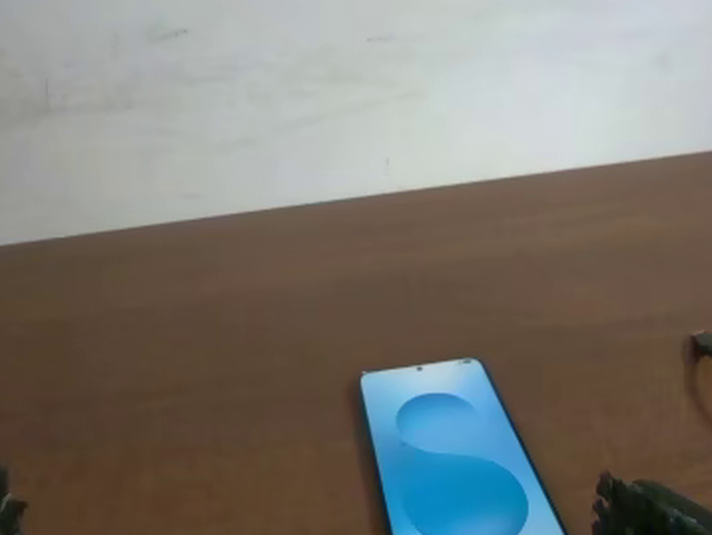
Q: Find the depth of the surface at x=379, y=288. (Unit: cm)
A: roughly 48.8 centimetres
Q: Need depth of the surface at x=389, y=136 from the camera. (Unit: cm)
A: roughly 61.8 centimetres
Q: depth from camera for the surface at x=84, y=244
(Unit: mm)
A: roughly 592 millimetres
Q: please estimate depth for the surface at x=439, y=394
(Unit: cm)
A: roughly 36.7 centimetres
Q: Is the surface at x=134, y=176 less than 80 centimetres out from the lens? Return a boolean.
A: true
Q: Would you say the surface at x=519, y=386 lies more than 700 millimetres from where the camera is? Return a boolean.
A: false
